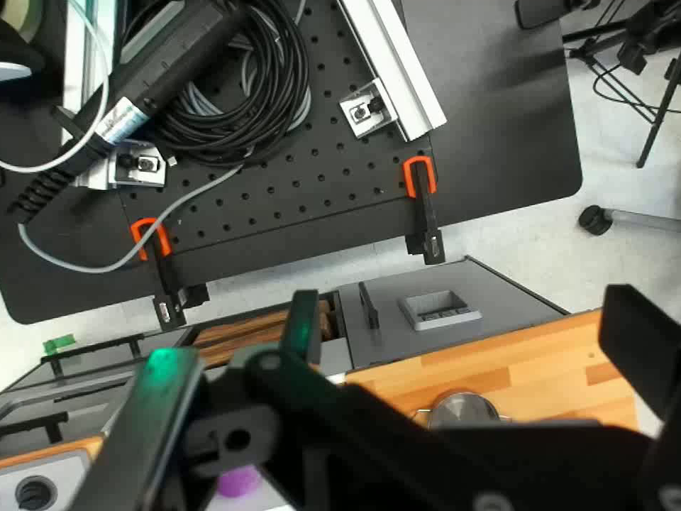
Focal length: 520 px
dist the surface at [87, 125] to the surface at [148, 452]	0.409 metres
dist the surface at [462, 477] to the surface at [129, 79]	0.432 metres
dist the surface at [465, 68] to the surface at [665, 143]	1.009 metres
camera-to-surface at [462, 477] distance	0.071 metres
